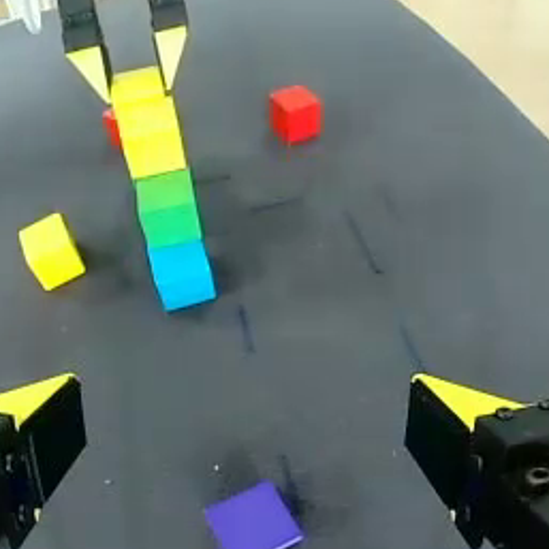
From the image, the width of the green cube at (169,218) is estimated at three centimetres.
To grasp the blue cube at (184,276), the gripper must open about three centimetres.
